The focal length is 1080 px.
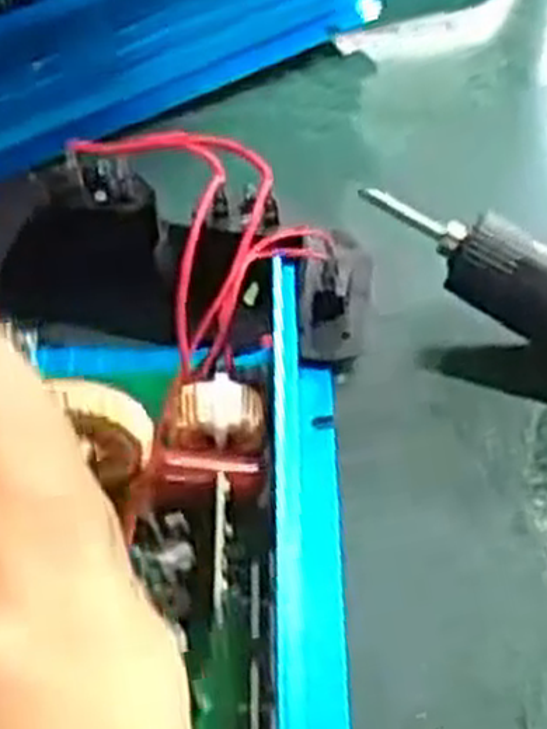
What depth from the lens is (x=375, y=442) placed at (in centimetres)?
38.4

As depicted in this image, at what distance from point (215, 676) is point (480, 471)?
12.9 cm

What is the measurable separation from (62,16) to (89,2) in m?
0.012

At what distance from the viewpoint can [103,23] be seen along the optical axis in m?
0.462

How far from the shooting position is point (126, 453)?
325 mm

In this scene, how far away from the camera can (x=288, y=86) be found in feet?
1.660

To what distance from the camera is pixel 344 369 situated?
399 millimetres

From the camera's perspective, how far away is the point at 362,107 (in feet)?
1.675

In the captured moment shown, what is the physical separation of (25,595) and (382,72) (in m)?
0.368

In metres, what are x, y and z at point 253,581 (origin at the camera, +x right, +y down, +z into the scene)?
(-0.006, 0.063, 0.309)

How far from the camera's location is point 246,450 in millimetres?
335

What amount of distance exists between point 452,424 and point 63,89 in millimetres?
221

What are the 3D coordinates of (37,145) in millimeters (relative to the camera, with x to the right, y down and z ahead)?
(-100, -93, 476)

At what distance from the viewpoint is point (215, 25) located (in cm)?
49.4

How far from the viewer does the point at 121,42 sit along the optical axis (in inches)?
18.58

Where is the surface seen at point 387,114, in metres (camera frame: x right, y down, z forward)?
(0.054, -0.116, 0.512)
